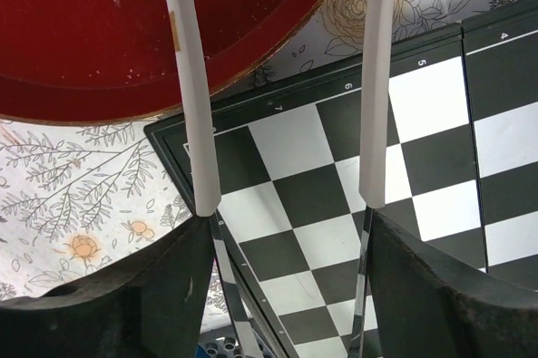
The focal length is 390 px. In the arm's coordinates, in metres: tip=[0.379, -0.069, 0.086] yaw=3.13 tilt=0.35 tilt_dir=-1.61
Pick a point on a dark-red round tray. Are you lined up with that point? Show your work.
Dark-red round tray: at (37, 38)
Where the gripper would land: (289, 144)
Offset right in the picture ≈ -0.122 m
Offset up in the picture ≈ 0.052 m
Picture right, in the arm's axes = (cos(yaw), sin(yaw)) = (cos(3.13), sin(3.13)) = (-1.000, 0.012)
Picture up, in the arm's axes = (-sin(yaw), cos(yaw)) = (-0.012, -1.000)
Move = offset right * picture right + offset up * picture up = -0.122 * (-1.000, 0.012) + 0.052 * (-0.012, -1.000) = (0.121, -0.053) m
Goal = tip + move = (0.379, -0.069) + (0.121, -0.053) = (0.500, -0.122) m
Length of the move = sqrt(0.121^2 + (-0.053)^2) = 0.132 m
Lined up (within 0.02 m)? 0.132 >= 0.02, so no
